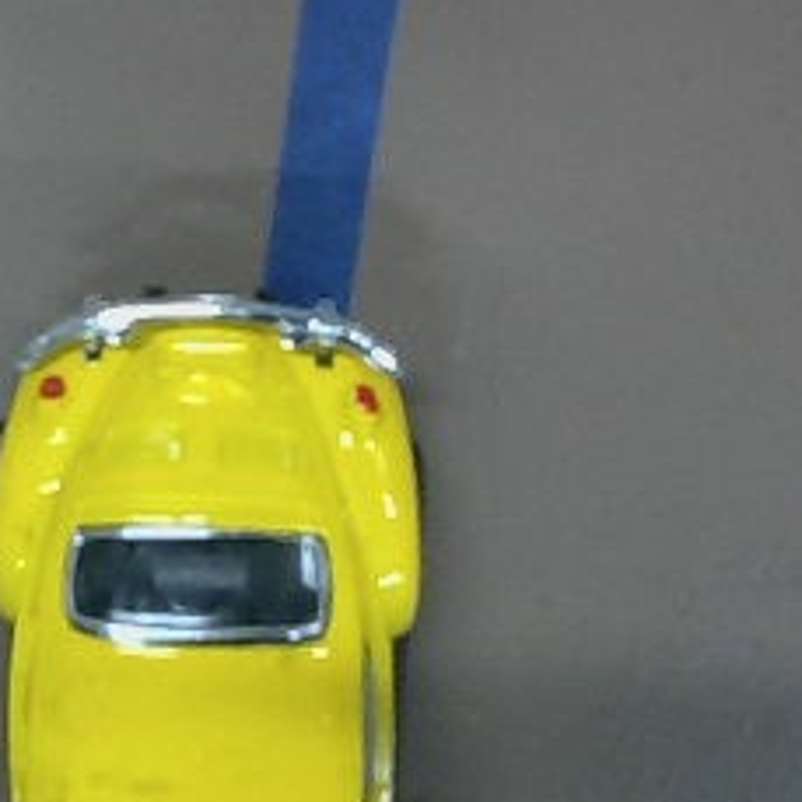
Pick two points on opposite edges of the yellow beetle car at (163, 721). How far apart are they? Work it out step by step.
Actual span ≈ 4.1 cm
Opposite edges: (8, 721), (393, 721)
Span in pixels = 393 - 8 = 385 px
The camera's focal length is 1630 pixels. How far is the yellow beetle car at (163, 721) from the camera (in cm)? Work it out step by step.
Depth = focal length * actual span / span in pixels = 1630 * 4.1 / 385 = 17.4 cm
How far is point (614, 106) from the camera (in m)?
0.174
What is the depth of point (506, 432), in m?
0.187
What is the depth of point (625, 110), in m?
0.174
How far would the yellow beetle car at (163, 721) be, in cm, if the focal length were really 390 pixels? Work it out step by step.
Depth = focal length * actual span / span in pixels = 390 * 4.1 / 385 = 4.2 cm
